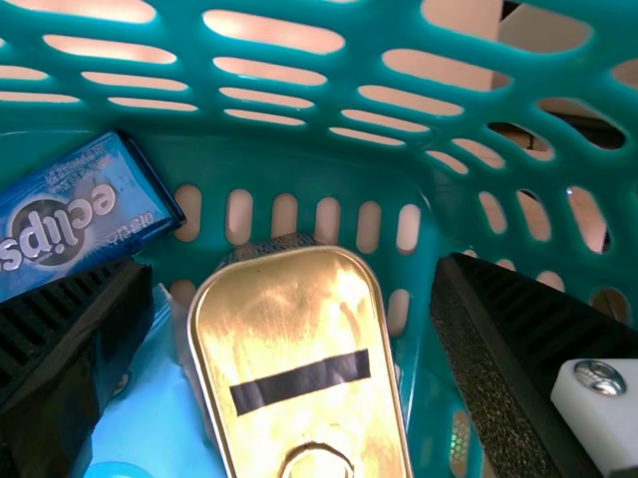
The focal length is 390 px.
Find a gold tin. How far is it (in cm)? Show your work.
Pixel: (289, 336)
Opposite edges: (203, 388), (389, 356)
Span in the image = √((389 - 203)² + (388 - 356)²) = 189 px
Actual span ≈ 5.3 cm
Depth = focal length × actual span / span in the image = 390 × 5.3 / 189 = 10.9 cm
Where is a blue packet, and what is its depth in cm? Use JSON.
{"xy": [85, 211], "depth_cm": 12.4}
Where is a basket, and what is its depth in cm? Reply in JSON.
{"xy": [357, 126], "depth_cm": 11.9}
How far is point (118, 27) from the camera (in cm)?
7.2
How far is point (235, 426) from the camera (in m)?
0.105
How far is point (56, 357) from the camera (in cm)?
7.3
